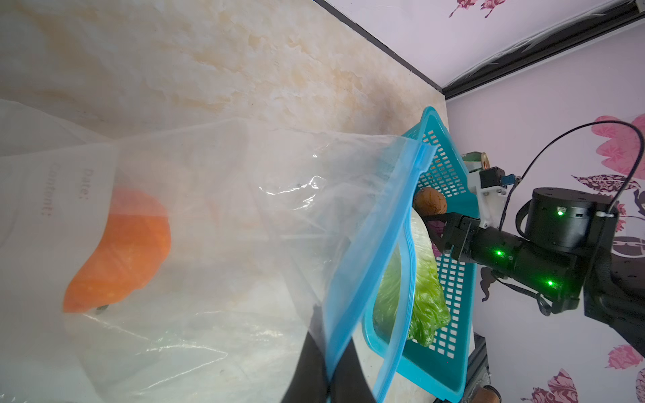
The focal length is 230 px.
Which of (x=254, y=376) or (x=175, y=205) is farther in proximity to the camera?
(x=254, y=376)

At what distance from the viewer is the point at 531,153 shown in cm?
59.9

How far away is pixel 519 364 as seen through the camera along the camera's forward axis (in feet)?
2.00

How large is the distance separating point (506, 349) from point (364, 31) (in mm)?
859

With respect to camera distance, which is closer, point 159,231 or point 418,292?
point 159,231

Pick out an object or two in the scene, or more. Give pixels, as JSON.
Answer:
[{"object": "zipper", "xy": [376, 260]}, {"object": "zip-top bag", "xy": [244, 209]}]

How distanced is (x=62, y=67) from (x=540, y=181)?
2.854 ft

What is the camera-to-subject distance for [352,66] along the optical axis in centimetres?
42.0

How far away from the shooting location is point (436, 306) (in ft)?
1.03

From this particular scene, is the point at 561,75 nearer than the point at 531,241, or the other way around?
the point at 531,241

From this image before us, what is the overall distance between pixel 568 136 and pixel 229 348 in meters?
0.81

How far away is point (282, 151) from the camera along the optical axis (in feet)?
0.98

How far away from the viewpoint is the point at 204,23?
0.831 ft

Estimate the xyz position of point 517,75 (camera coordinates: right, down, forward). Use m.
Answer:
(0.537, -0.305, 0.629)

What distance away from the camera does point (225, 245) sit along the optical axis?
23.4 cm

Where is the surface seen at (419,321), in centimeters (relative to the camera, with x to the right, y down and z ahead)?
(12.9, 16.7, 31.0)

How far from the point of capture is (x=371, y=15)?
1.513ft

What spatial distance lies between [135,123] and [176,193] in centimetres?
6.7
